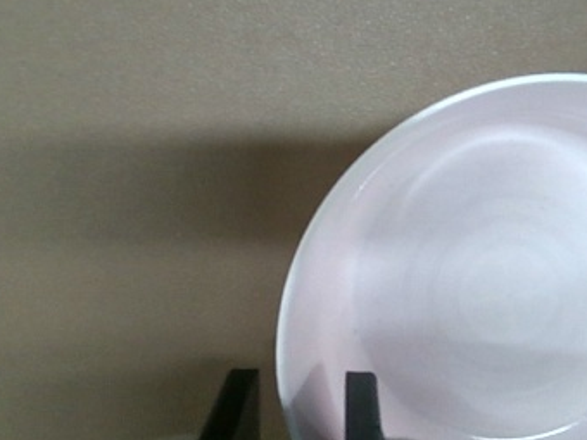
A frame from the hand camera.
* **pink bowl visible:** Y
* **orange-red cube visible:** N
